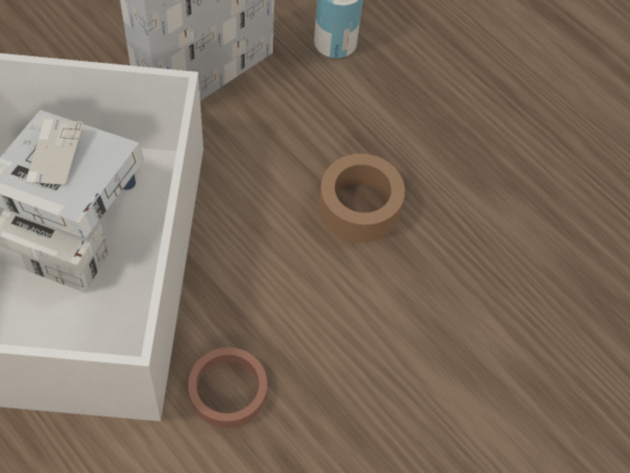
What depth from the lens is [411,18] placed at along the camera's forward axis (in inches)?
62.99

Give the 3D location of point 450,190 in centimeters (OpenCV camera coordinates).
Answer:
(18.8, -6.3, 144.6)

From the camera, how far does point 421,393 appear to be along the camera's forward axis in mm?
1293

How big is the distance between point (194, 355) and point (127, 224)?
209 millimetres

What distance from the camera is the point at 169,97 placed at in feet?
4.410

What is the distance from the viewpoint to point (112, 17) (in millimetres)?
1568

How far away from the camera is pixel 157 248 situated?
4.502 feet

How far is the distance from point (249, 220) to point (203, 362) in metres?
0.225

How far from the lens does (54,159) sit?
1.282 m

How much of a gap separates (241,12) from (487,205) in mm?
429

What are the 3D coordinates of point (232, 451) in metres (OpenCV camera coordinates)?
(-0.099, 0.257, 1.243)

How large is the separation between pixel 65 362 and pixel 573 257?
688 mm

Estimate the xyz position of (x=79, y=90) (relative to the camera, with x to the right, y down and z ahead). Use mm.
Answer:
(-305, -188, 1347)

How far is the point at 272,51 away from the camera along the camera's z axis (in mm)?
1546

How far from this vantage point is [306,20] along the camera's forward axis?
1.586 meters

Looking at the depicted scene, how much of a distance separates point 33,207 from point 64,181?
48 mm

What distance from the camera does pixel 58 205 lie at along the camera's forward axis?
125.1 cm
